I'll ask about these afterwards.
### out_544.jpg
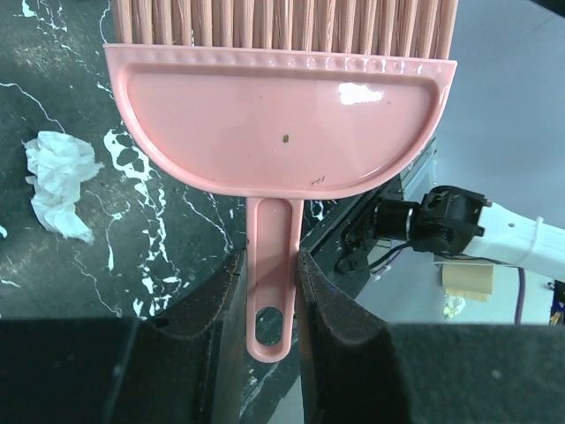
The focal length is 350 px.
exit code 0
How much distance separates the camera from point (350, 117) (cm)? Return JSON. {"result_cm": 12.5}
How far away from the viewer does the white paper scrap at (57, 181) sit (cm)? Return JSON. {"result_cm": 20.4}
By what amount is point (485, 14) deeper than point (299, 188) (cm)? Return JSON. {"result_cm": 40.9}
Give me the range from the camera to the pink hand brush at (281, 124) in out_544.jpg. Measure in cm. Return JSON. {"result_cm": 12.5}
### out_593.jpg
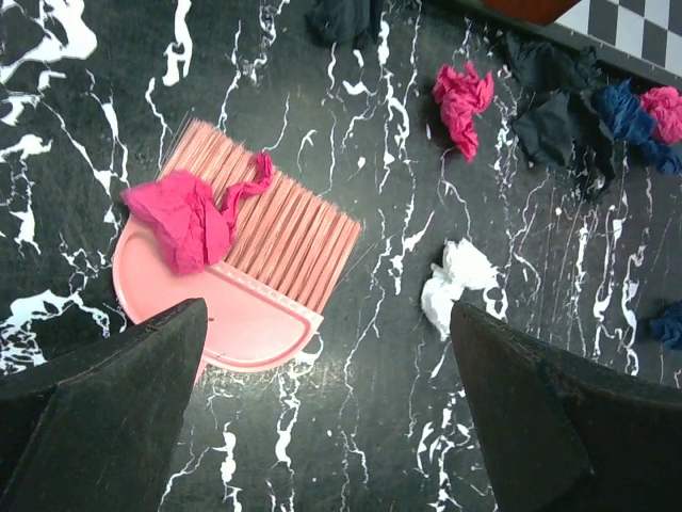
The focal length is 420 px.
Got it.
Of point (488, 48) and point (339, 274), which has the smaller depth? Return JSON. {"result": "point (339, 274)"}
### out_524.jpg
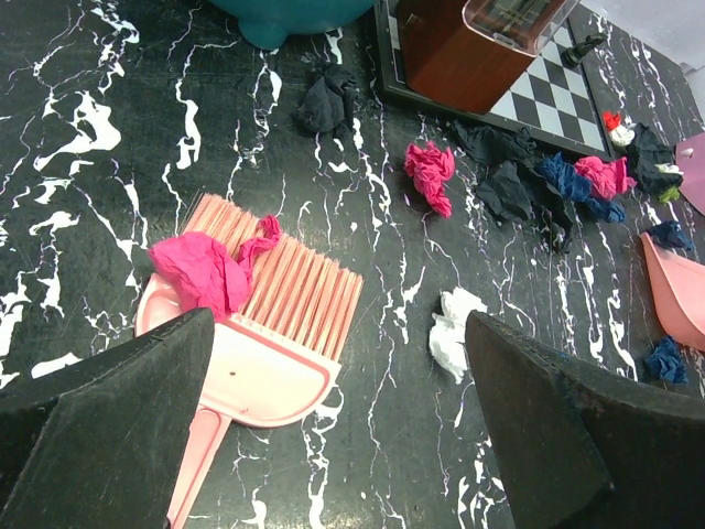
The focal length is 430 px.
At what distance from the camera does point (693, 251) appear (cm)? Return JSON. {"result_cm": 55.7}
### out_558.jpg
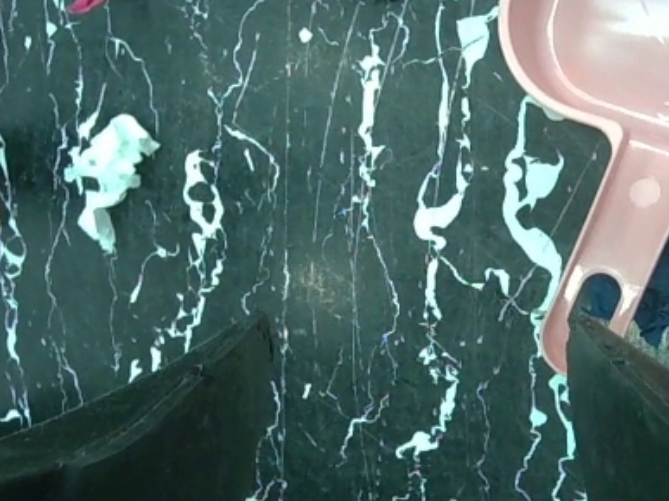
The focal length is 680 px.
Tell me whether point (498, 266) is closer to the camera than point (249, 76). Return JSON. {"result": true}
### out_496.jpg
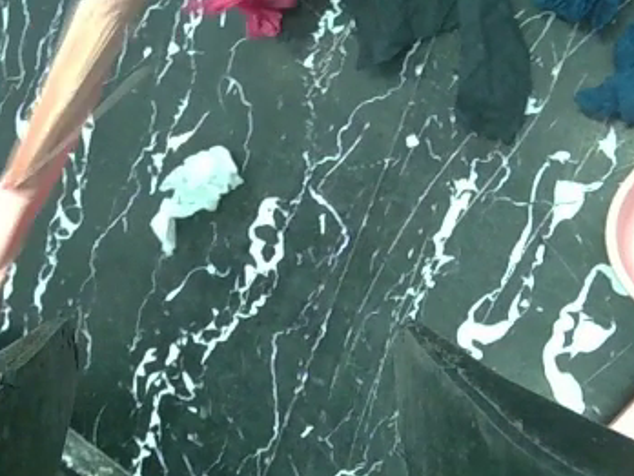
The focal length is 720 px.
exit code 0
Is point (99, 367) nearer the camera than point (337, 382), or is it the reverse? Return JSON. {"result": "point (337, 382)"}
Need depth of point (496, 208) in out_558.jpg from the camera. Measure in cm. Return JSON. {"result_cm": 26.8}
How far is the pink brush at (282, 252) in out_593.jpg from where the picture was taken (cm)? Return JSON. {"result_cm": 24.7}
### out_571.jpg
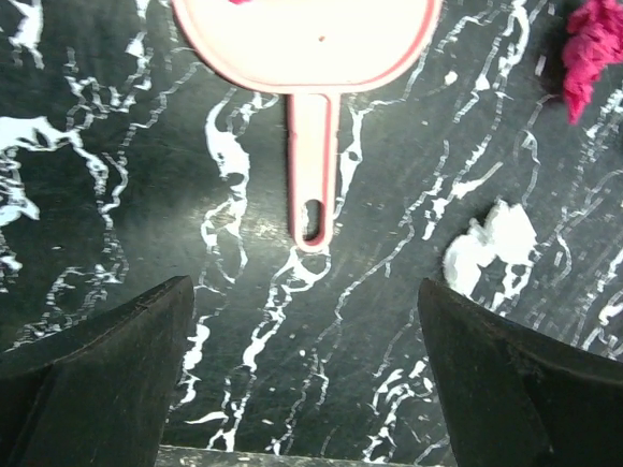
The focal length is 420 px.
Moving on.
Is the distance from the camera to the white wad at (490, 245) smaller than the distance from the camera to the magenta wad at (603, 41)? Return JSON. {"result": false}
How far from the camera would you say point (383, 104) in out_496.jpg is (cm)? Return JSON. {"result_cm": 38.0}
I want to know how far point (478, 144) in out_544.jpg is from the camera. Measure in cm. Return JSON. {"result_cm": 67.3}
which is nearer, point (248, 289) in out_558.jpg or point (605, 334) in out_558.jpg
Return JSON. {"result": "point (605, 334) in out_558.jpg"}
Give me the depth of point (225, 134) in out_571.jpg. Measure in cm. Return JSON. {"result_cm": 19.2}
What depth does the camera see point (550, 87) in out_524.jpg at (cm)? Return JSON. {"result_cm": 47.3}
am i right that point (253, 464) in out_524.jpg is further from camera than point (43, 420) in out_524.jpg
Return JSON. {"result": true}
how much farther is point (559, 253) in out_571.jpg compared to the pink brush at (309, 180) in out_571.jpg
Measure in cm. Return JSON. {"result_cm": 9.2}
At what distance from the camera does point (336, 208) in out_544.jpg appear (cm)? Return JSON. {"result_cm": 47.7}
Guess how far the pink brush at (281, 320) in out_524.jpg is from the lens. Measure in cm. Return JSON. {"result_cm": 25.9}
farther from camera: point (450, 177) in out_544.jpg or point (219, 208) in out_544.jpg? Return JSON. {"result": "point (450, 177) in out_544.jpg"}
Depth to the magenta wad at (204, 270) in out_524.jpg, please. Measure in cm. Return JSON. {"result_cm": 22.6}
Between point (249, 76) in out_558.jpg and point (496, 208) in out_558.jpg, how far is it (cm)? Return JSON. {"result_cm": 13.5}
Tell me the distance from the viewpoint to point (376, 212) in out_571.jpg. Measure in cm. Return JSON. {"result_cm": 23.5}
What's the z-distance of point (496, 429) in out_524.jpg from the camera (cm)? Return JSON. {"result_cm": 12.0}
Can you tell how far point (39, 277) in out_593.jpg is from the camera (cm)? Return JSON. {"result_cm": 20.3}
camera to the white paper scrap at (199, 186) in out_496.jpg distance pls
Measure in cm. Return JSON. {"result_cm": 40.8}
